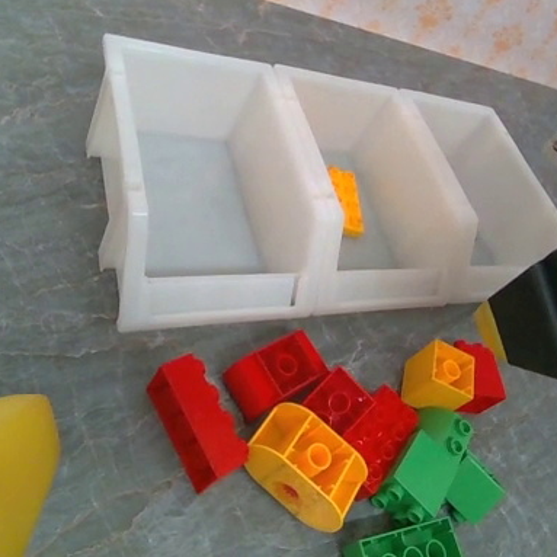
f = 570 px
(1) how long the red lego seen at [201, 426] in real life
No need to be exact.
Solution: 0.06m.
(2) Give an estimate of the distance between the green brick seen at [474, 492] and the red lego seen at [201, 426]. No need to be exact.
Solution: 0.18m.
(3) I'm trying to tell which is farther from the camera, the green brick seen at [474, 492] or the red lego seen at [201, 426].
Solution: The green brick.
